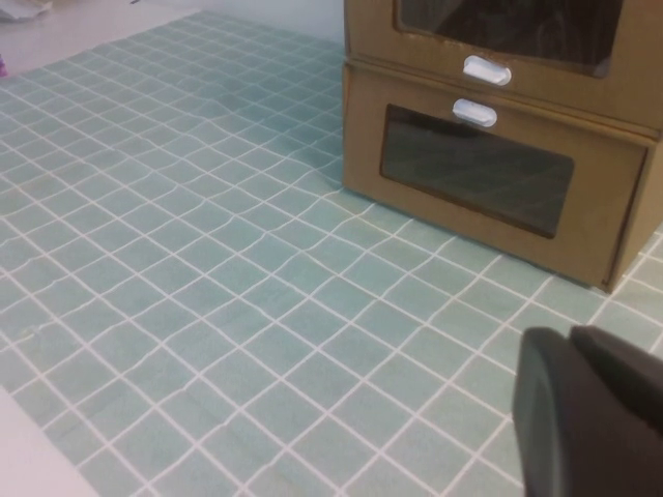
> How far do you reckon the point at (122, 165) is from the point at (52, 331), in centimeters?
About 28.1 cm
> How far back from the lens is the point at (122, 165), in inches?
About 29.1 in
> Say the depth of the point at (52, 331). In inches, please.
About 20.3 in
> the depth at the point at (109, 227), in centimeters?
About 63.6 cm
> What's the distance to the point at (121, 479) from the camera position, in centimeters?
About 40.5 cm
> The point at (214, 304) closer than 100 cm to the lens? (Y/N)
Y
